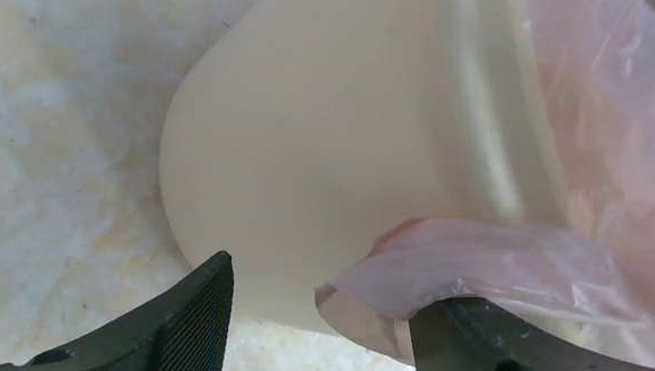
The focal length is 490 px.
closer one (the bin wall at (319, 134), the surface at (506, 137)):
the surface at (506, 137)
closer one (the surface at (452, 255), the surface at (146, 18)):
the surface at (452, 255)
closer one (the surface at (96, 350), the surface at (26, 11)):
the surface at (96, 350)
closer one (the surface at (112, 298), the surface at (501, 3)):
the surface at (501, 3)
distance between the surface at (452, 255) and the bin wall at (319, 134):
0.075 metres
